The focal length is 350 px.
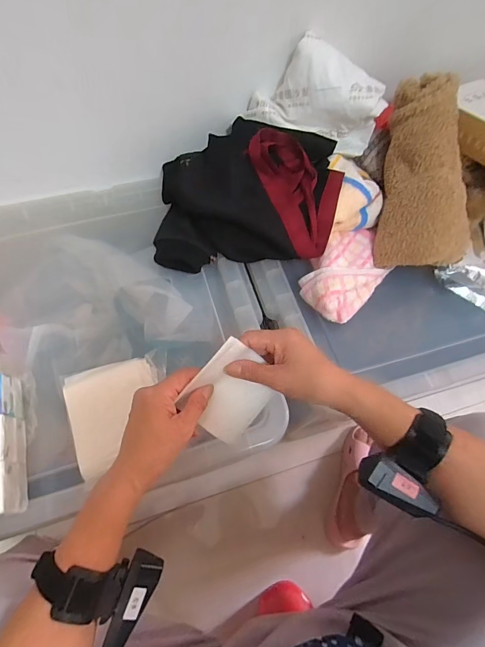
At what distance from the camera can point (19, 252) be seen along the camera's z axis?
0.59 m

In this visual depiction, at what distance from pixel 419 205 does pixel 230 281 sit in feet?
0.94

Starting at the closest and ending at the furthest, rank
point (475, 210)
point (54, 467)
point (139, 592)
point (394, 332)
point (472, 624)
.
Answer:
point (139, 592), point (472, 624), point (54, 467), point (475, 210), point (394, 332)

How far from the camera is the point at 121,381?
44.4 cm

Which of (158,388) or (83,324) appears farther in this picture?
(83,324)

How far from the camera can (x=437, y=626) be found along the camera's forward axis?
14.41 inches

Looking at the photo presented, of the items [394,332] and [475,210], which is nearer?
[475,210]

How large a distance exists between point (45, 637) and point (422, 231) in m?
0.58

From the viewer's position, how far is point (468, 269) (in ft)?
1.77

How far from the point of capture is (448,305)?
57.9 centimetres

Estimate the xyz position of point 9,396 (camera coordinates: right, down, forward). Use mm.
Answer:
(-281, 87, 425)

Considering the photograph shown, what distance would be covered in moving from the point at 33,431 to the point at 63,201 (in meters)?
0.37

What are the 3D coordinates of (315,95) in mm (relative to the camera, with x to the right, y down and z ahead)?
(104, -325, 504)

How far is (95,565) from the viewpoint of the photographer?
0.947ft

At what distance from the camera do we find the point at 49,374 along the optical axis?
490 millimetres

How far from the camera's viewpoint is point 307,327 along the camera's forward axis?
51.3 cm

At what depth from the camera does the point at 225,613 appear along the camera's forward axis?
2.243 feet

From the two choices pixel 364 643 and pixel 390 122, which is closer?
pixel 364 643

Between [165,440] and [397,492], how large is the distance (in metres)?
0.22

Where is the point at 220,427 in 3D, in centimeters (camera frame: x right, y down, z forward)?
(-2.4, 11.6, 39.5)

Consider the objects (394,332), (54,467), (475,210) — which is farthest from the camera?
(394,332)

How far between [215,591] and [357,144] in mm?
873

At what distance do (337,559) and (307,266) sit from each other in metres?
0.57
